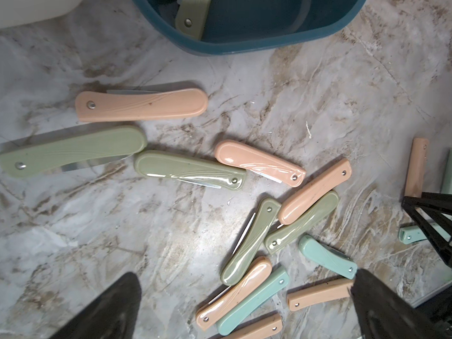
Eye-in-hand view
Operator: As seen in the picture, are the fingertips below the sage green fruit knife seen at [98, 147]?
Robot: Yes.
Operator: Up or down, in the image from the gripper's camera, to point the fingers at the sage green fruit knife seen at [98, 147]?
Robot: Up.
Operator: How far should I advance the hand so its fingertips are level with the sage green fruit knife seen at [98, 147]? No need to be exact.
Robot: Approx. 4 in.
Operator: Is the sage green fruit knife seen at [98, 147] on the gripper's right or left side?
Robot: Left.
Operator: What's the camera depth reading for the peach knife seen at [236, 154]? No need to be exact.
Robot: Approx. 8 in.
